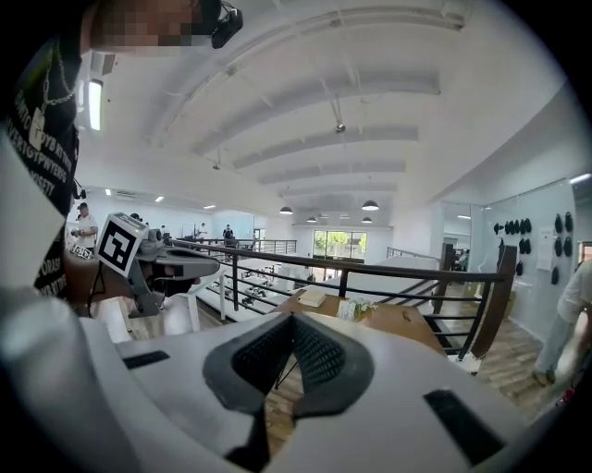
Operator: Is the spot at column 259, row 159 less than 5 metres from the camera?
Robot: yes
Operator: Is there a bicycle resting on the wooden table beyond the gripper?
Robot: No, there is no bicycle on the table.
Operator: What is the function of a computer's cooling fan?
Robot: A cooling fan moves air through the computer to carry heat away from its components.
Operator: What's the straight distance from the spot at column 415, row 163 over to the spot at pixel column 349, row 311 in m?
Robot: 4.2 metres
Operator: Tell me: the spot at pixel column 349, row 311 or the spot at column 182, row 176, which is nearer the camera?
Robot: the spot at pixel column 349, row 311
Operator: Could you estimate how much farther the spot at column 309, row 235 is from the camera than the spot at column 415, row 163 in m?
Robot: 4.5 metres
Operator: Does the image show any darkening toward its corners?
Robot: Yes, the corners fade to black around the rounded wide-angle view.
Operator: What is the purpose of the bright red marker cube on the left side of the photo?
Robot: The marker cube is black and white, not red.
